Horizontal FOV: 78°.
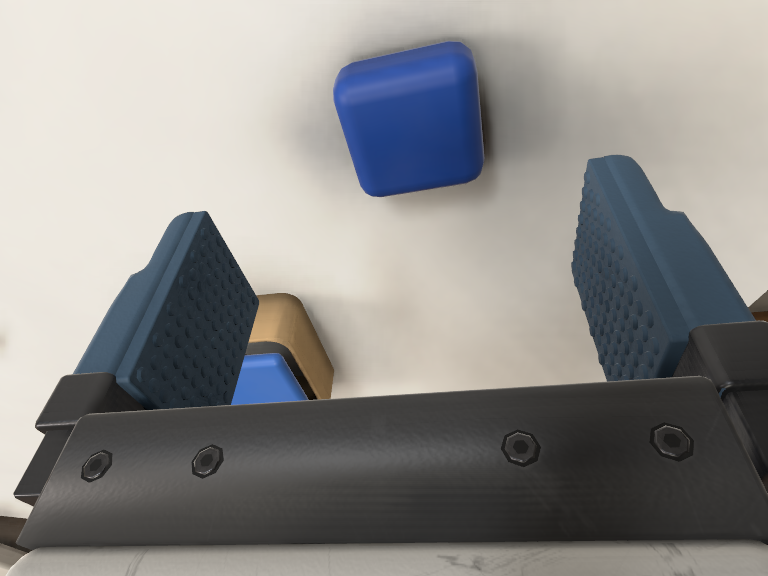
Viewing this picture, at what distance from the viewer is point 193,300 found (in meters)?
0.11

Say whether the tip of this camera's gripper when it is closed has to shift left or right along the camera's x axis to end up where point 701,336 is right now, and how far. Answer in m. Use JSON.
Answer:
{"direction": "right", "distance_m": 0.045}

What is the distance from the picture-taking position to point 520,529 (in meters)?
0.05

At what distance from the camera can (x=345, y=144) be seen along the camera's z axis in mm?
197

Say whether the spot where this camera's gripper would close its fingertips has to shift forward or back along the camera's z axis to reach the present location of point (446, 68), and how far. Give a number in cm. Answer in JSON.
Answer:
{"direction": "forward", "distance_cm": 2.0}

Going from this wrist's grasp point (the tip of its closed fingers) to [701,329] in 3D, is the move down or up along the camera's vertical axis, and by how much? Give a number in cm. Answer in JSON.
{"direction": "down", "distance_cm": 1.9}

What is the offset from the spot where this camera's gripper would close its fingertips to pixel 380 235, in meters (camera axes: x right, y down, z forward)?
(-0.005, -0.013, 0.102)

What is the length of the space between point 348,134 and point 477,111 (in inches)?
1.80

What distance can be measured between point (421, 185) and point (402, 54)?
0.151 ft

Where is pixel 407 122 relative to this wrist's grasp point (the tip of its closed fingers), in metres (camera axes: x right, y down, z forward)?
(0.004, -0.044, 0.032)

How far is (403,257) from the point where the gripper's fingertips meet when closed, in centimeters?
11.3

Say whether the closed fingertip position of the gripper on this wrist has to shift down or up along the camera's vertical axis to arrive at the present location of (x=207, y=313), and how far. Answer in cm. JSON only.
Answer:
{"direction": "down", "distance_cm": 1.9}

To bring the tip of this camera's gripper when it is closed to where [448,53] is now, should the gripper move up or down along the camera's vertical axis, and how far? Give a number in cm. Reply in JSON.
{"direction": "up", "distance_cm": 6.3}

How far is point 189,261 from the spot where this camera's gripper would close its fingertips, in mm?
54

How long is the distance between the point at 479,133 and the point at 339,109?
0.05 metres

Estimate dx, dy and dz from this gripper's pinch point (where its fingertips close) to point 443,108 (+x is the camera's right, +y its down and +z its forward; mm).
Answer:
(16, -47, 28)

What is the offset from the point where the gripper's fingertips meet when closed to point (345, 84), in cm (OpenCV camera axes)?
(-1.6, -5.5, 2.7)

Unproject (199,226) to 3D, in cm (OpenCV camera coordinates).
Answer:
(-4.7, -1.6, 12.0)

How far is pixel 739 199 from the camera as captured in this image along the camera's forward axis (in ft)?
0.69

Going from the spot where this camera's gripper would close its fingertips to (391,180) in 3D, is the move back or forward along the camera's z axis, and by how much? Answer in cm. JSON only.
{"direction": "forward", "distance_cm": 5.0}
